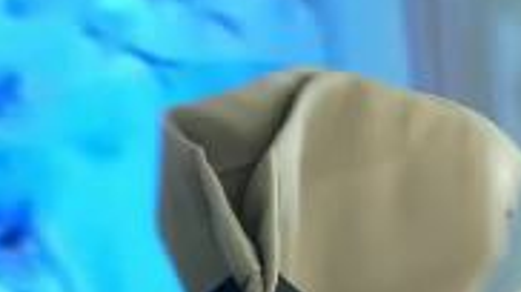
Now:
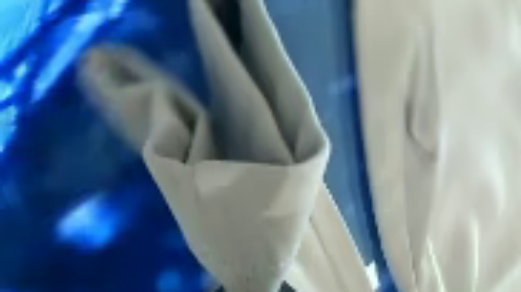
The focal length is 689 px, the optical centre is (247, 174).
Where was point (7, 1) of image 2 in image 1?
out of view
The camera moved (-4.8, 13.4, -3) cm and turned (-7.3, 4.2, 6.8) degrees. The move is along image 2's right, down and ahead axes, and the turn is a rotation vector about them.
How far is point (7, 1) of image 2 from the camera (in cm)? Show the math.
Same point in image 1: out of view, so can't triangulate
Depth by eye ~ 21.8 cm
